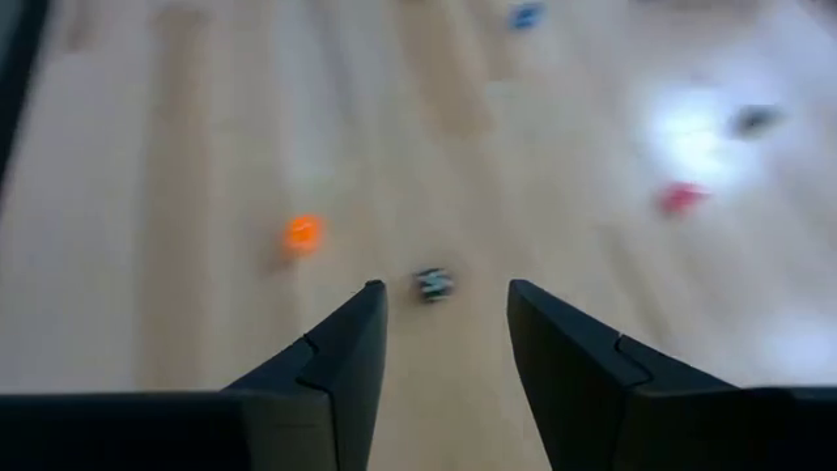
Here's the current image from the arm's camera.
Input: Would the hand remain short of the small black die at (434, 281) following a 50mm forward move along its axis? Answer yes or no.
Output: Yes.
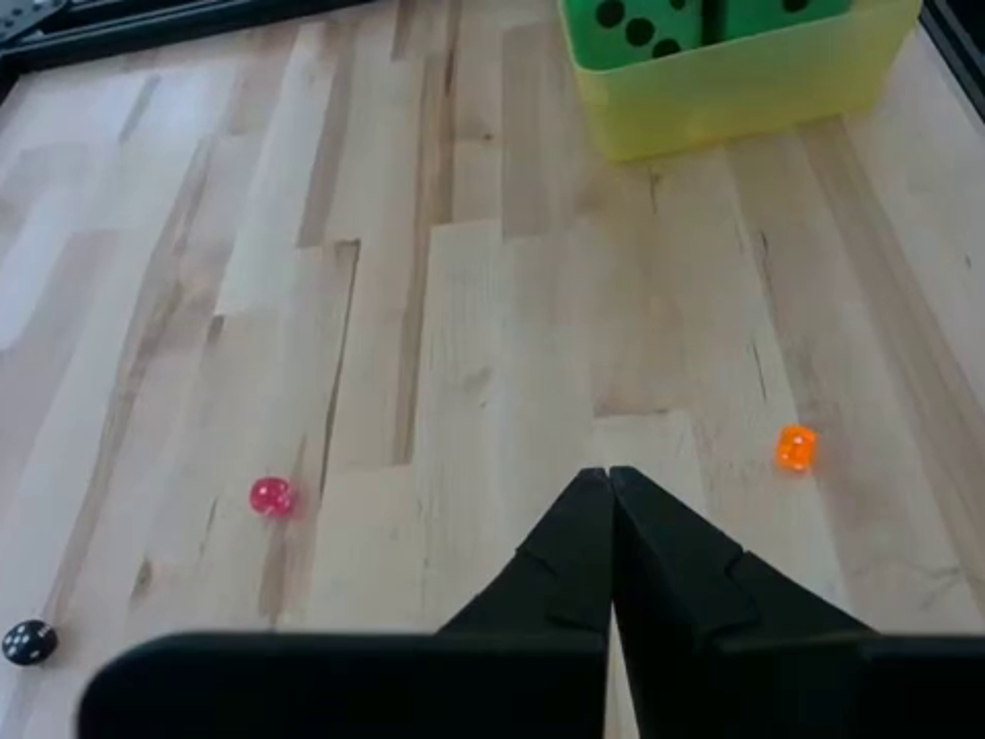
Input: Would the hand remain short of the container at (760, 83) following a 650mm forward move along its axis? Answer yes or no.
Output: No.
